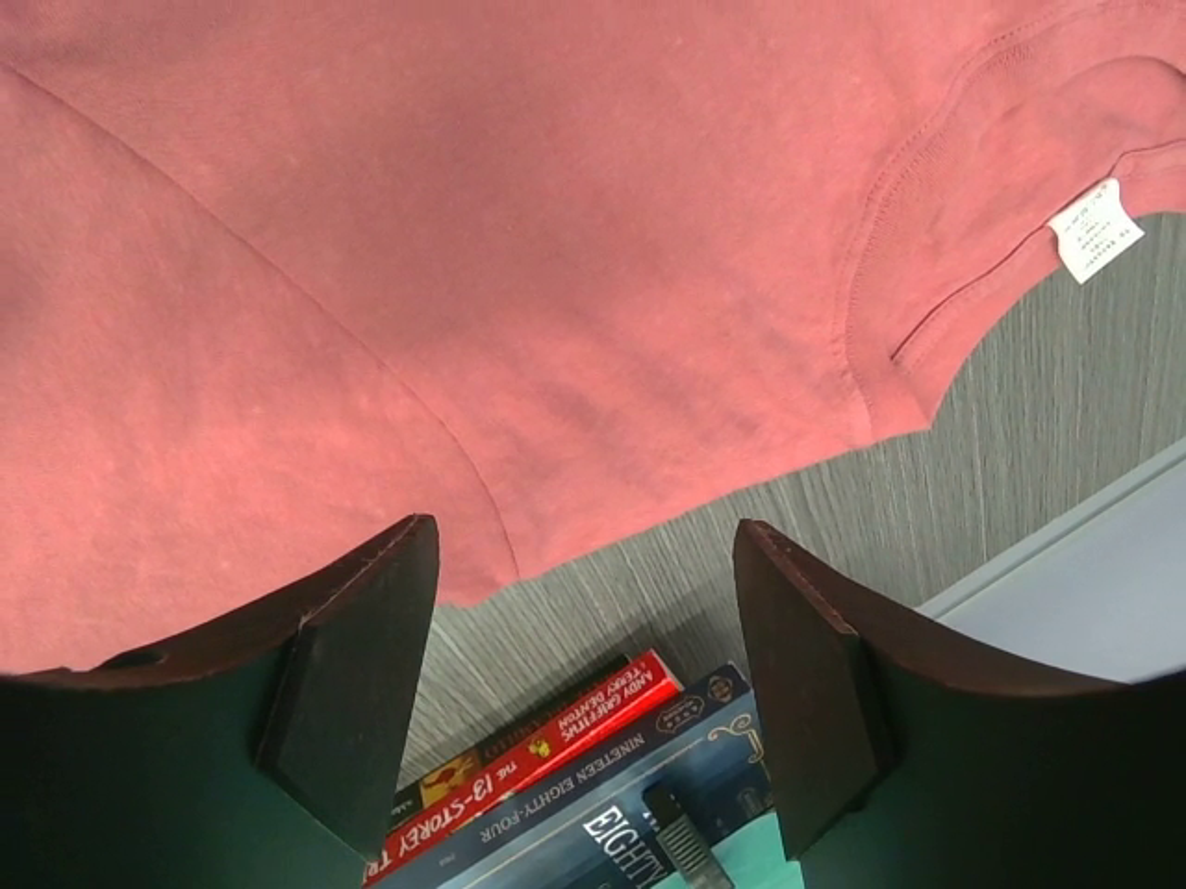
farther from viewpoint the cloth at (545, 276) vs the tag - the tag
